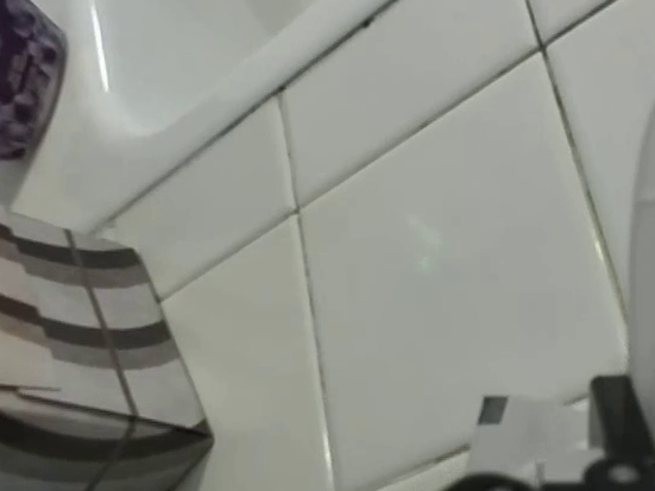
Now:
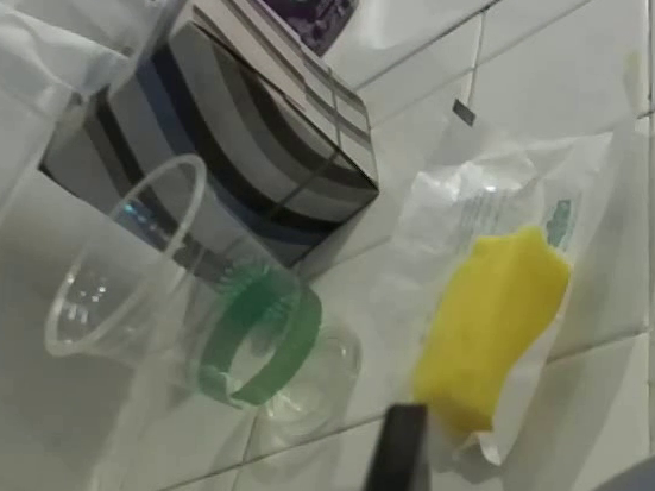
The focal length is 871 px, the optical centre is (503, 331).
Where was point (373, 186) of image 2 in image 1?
[202, 433]
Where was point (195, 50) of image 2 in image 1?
out of view
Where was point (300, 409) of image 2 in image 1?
out of view
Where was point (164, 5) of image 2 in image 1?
out of view
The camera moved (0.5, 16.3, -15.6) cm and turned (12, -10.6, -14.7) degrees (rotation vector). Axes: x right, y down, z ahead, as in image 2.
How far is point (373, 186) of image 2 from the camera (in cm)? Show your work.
In image 1: (202, 433)
Lens distortion: small
With the camera's turn undone = (202, 433) rotated by (-12, 10.6, 14.7) degrees = (326, 554)
Parallax in y = 554 - 186 = 368 px
Pixels from centre = 554 - 331 = 223 px
Depth = (focal length * move down - pixels from centre * move ahead) / parallax = (871 * 16.3 - 223 * (-15.6)) / 368 = (14197.3 - (-3478.8)) / 368 = 17676.1 / 368 = 48.0 cm
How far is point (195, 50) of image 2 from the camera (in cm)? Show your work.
In image 1: out of view, so can't triangulate
Depth by eye ≈ 40.9 cm
